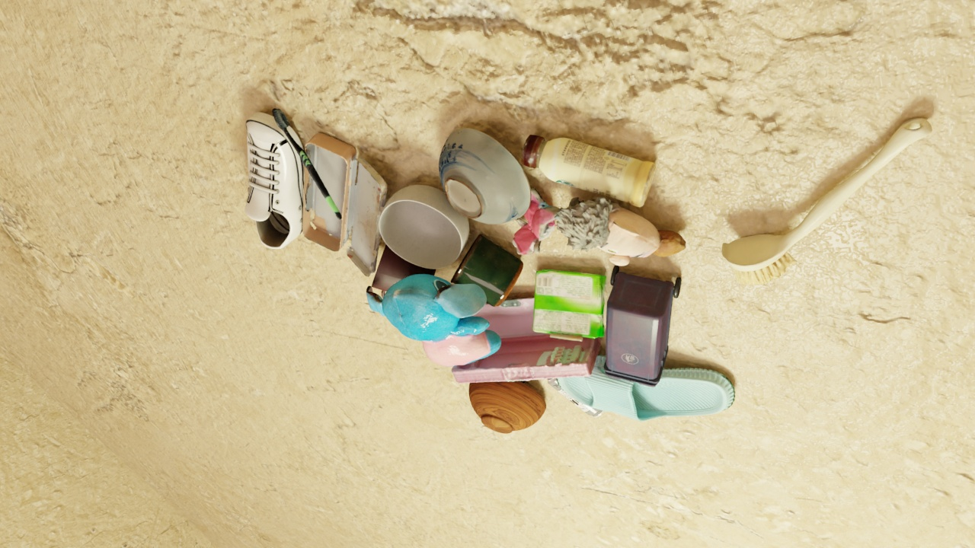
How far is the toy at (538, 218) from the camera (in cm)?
97.2
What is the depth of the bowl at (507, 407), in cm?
126.6
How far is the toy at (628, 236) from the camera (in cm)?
89.7
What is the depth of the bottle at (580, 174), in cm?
86.7
